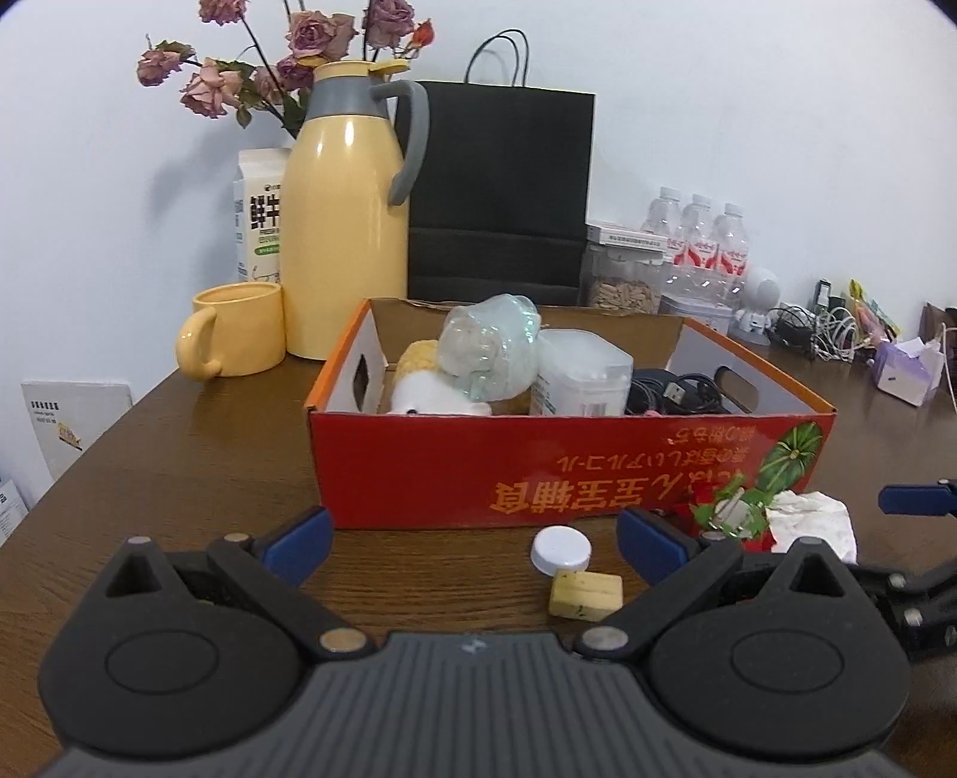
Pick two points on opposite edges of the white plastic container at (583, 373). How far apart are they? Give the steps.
Actual span ≈ 5.5 cm
Edge pixels: (538, 370), (631, 381)
Span in the image = √((631 - 538)² + (381 - 370)²) = 94 px
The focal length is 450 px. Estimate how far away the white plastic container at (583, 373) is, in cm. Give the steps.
Depth = focal length · actual span / span in the image = 450 · 5.5 / 94 = 26.3 cm
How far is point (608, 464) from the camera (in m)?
0.220
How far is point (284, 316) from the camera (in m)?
0.437
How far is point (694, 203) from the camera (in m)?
0.617
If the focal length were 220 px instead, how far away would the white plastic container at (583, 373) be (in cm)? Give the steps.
Depth = focal length · actual span / span in the image = 220 · 5.5 / 94 = 12.9 cm
